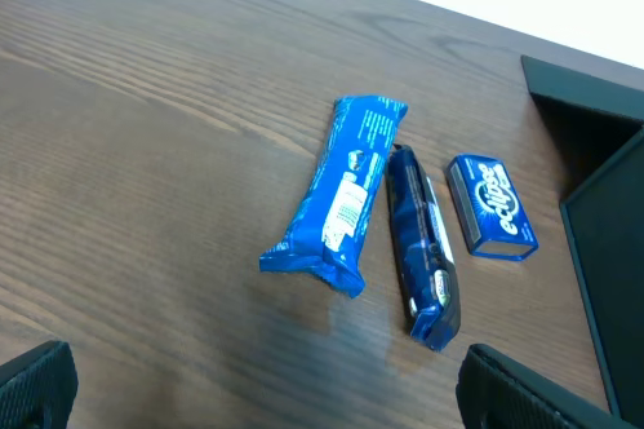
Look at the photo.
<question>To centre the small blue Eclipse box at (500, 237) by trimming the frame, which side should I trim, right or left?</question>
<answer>Left.</answer>
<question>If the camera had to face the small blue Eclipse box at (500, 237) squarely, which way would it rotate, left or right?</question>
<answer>Right.</answer>
